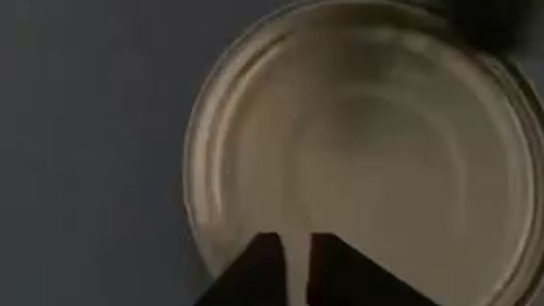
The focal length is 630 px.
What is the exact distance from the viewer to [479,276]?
13.6 cm

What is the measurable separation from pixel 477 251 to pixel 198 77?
0.280ft

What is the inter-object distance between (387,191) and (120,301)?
72mm

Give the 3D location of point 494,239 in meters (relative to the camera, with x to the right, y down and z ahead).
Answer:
(0.048, 0.019, 0.137)

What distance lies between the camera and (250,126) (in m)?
0.14

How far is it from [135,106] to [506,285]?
0.334ft

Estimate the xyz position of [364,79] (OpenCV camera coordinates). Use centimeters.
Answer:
(2.0, -1.6, 14.2)

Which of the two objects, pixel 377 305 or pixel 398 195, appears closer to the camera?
pixel 377 305

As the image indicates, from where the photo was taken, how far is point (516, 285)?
0.14 metres

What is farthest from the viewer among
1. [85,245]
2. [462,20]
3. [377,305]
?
[85,245]

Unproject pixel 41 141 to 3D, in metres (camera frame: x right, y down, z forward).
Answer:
(-0.062, -0.003, 0.163)

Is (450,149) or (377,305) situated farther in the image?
(450,149)

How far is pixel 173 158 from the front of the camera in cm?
16.7

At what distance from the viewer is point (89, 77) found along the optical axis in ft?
0.55

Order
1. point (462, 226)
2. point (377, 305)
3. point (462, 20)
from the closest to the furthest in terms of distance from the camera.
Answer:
1. point (377, 305)
2. point (462, 20)
3. point (462, 226)

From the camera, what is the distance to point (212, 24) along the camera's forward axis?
0.18m

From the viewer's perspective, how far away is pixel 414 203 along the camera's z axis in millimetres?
139

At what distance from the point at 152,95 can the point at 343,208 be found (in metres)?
0.06

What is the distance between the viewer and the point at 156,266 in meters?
0.16

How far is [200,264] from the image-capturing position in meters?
0.16

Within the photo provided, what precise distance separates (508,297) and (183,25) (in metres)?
0.11

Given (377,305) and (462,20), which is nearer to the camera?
(377,305)

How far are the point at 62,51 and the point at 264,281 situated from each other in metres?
0.11
